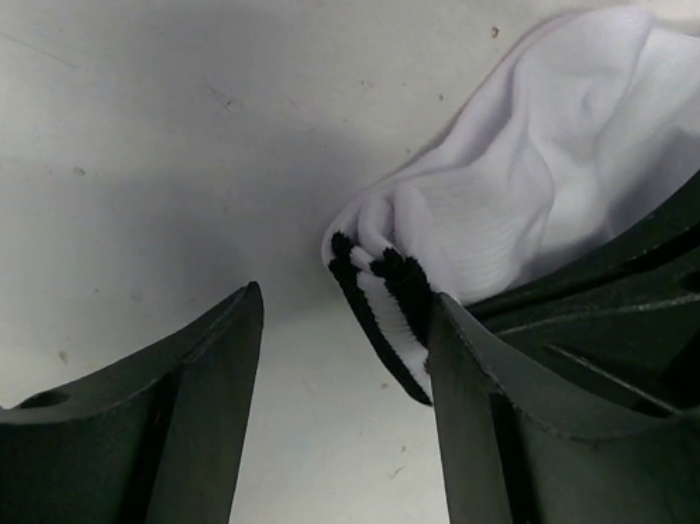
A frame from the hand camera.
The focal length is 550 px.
- How far apart, point to point, are the spot at pixel (169, 73) and the spot at pixel (547, 269)?
[A] 68 mm
[B] 145 mm
- [B]
- How far apart, point to point, are the spot at pixel (524, 365) and the spot at pixel (637, 166)?
[A] 68 mm
[B] 139 mm
[C] 97 mm
- [B]
- How far apart, point to point, are the spot at pixel (648, 38) and the spot at pixel (542, 373)?
[A] 134 mm
[B] 43 mm
[C] 76 mm
- [A]
- Is it the spot at pixel (579, 303) or the spot at pixel (169, 73) that's closer to the camera?
[A] the spot at pixel (579, 303)
[B] the spot at pixel (169, 73)
- [B]
- Which is closer: the spot at pixel (648, 38), the spot at pixel (542, 373)?
[A] the spot at pixel (648, 38)
[B] the spot at pixel (542, 373)
- [B]
- Estimate the distance from the camera to the spot at pixel (637, 166).
[A] 897 mm
[B] 197 mm
[C] 1913 mm
[D] 420 mm
- [B]
- From the camera, how far is the spot at pixel (547, 269)?
[A] 200 mm
[B] 300 mm
- [A]
- Depth of the spot at pixel (524, 365) from the viewer?
[A] 94 mm
[B] 62 mm
- [A]
